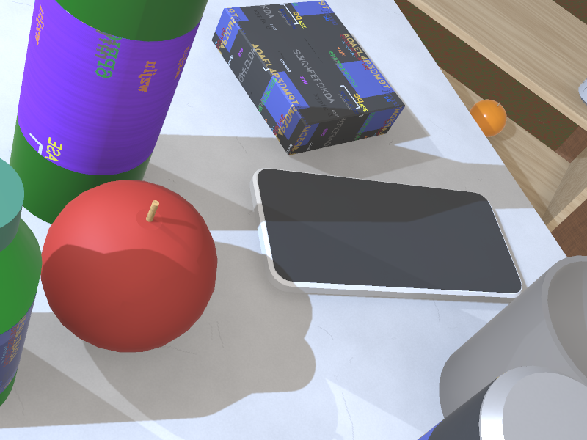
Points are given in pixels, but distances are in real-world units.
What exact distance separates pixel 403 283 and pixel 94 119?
181 millimetres

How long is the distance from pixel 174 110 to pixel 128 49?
0.490ft

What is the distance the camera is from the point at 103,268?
0.277 meters

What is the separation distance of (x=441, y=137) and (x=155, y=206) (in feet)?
0.867

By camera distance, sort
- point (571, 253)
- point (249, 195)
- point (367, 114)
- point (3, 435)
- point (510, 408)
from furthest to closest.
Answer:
point (571, 253)
point (367, 114)
point (249, 195)
point (3, 435)
point (510, 408)

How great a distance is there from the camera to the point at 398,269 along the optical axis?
399 mm

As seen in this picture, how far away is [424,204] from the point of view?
43.7 centimetres

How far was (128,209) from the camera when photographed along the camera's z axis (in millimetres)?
288

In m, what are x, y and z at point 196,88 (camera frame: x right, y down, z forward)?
(-0.055, -0.075, 0.436)

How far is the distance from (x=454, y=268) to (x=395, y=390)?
85 mm

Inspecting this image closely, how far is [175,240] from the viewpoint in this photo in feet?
0.945

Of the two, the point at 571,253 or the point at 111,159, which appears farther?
the point at 571,253

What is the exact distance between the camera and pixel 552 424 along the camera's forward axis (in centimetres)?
20.9

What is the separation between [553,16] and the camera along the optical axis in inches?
57.52

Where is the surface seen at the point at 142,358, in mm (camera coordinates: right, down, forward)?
(-64, 58, 324)

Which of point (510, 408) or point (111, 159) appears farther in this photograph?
point (111, 159)

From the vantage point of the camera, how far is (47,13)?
271mm
